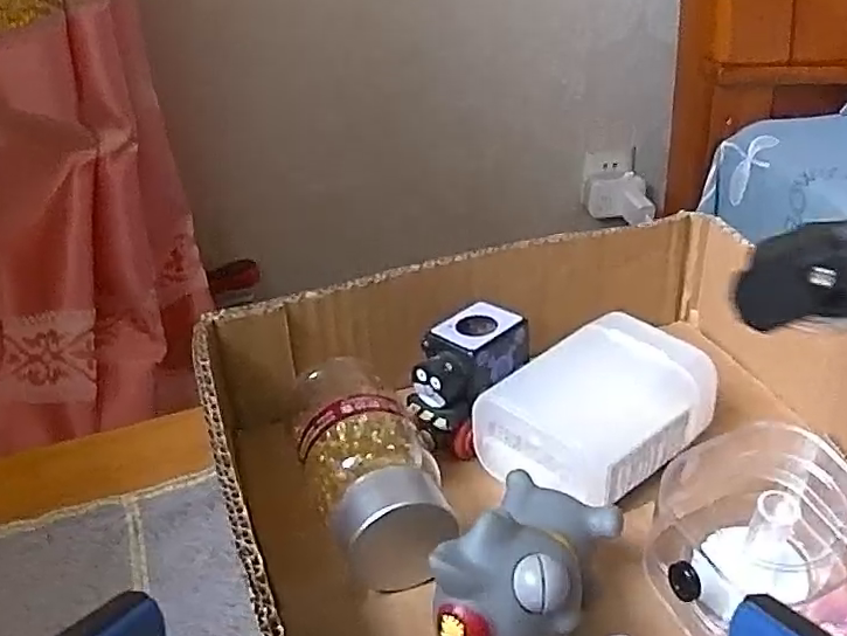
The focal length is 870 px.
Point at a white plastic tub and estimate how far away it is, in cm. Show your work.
Pixel: (592, 405)
Endpoints: (552, 346), (643, 481)
Size in the image = sqrt((643 - 552)^2 + (481 - 346)^2) = 163 px
Actual size: about 6.6 cm
Distance = focal length * actual size / size in the image = 870 * 6.6 / 163 = 35.2 cm
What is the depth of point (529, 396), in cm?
32.8
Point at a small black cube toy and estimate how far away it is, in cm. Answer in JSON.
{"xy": [470, 364], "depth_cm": 33.9}
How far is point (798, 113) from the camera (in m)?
1.044
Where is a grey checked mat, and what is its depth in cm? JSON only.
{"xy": [14, 581], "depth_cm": 31.9}
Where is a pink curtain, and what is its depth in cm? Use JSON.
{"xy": [37, 101], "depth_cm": 62.5}
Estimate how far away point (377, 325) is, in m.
0.380
